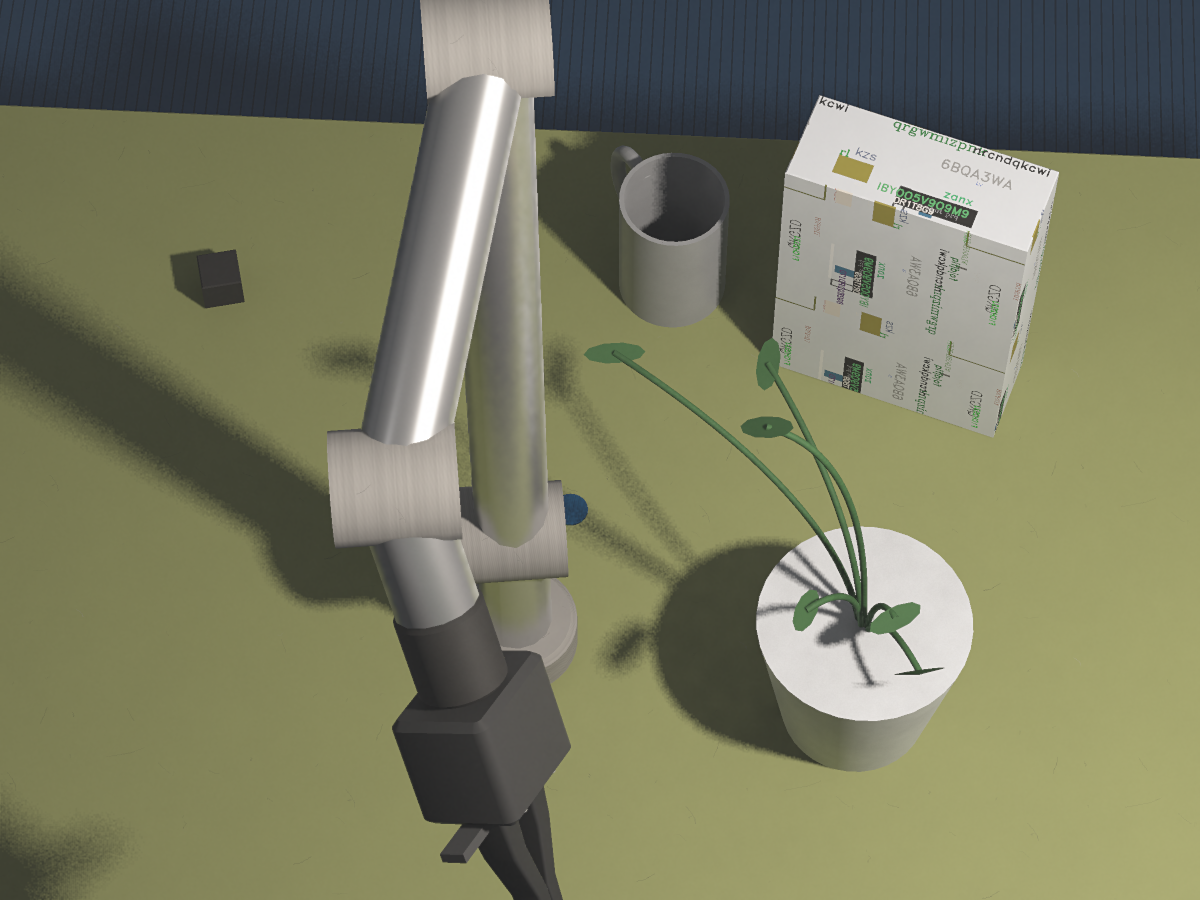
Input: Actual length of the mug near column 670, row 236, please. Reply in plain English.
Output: Tip to tip, the mug near column 670, row 236 measures about 0.12 m.
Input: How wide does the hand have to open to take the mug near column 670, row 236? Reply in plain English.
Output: For the mug near column 670, row 236, the width is 0.07 m.
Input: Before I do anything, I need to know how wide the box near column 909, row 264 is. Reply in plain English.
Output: The true width of the box near column 909, row 264 is 0.17 m.
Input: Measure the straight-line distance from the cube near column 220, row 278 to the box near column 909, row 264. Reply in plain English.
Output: The estimated distance from the box near column 909, row 264 to the cube near column 220, row 278 is 0.47 m.
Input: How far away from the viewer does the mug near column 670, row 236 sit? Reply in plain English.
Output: The distance from the camera to the mug near column 670, row 236 is 2.49 m.
